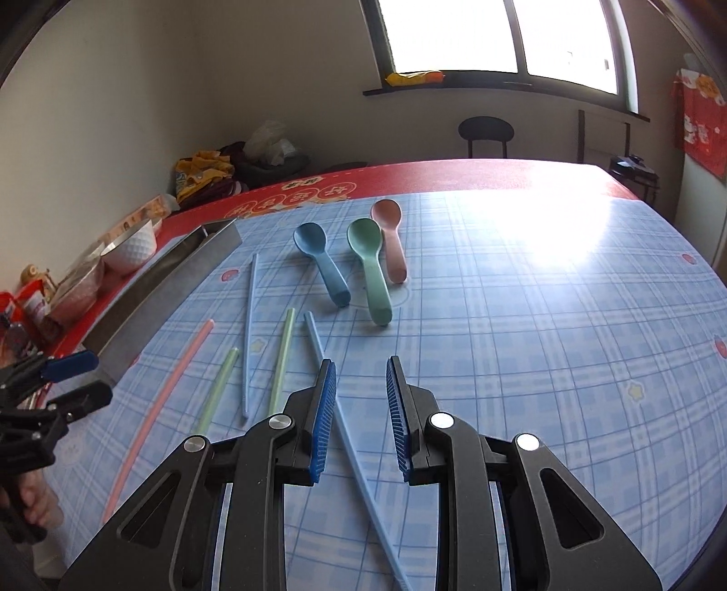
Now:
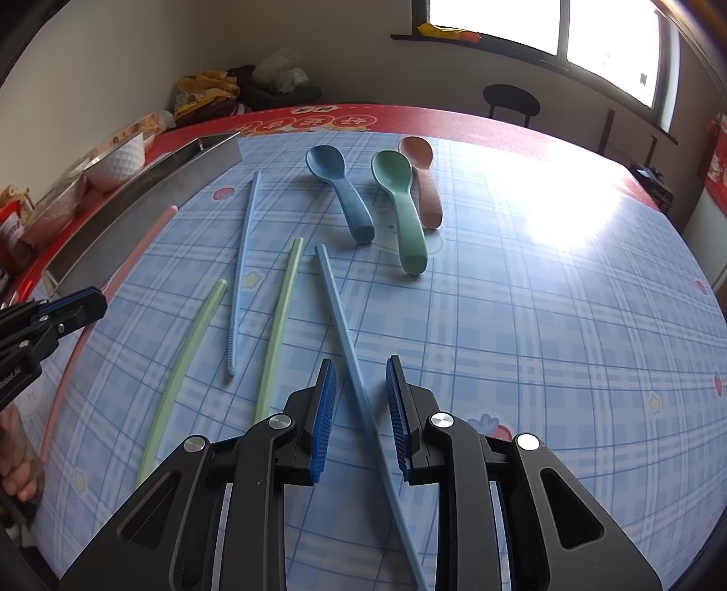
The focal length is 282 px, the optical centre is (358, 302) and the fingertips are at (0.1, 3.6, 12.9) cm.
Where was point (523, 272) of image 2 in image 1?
[481, 303]
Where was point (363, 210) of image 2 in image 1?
[339, 278]
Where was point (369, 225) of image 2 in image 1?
[344, 290]
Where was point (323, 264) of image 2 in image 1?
[310, 327]
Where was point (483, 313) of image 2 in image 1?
[443, 346]
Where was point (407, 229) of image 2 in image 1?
[374, 288]
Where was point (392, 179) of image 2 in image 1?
[365, 245]
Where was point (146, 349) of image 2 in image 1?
[177, 405]
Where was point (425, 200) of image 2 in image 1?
[391, 259]
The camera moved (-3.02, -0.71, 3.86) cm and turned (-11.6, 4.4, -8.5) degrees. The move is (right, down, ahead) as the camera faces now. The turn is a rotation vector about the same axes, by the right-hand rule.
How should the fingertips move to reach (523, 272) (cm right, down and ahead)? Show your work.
Same point in image 1: (481, 303)
Lens distortion: too large to triangulate
Depth ≈ 16.5 cm
Right of the camera ≈ 11.0 cm
Down from the camera ≈ -2.0 cm
From the fingertips = (right, down, depth) - fingertips = (11.0, -2.0, 16.5) - (0.1, 3.6, 12.9) = (10.9, -5.6, 3.6) cm
Would closing now pinch that exact spot? no
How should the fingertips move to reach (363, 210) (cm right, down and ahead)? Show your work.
Same point in image 1: (339, 278)
Lens distortion: small
Corrected for the turn = (339, 278) rotated by (11.6, -4.4, 8.5) degrees = (324, 214)
Parallax in x = 324 - 363 = -39 px
Pixels from centre = 324 - 358 = -34 px
Depth = (focal length · move right - pixels from centre · move ahead) / parallax = (282 · (-3.02) - (-34) · 3.86) / (-39) = (-851.64 - (-131.24)) / (-39) = -720.4 / (-39) = 18.5 cm
Right of the camera ≈ 0.3 cm
Down from the camera ≈ -6.2 cm
From the fingertips = (right, down, depth) - fingertips = (0.3, -6.2, 18.5) - (0.1, 3.6, 12.9) = (0.2, -9.8, 5.6) cm
Would closing now pinch that exact spot? no
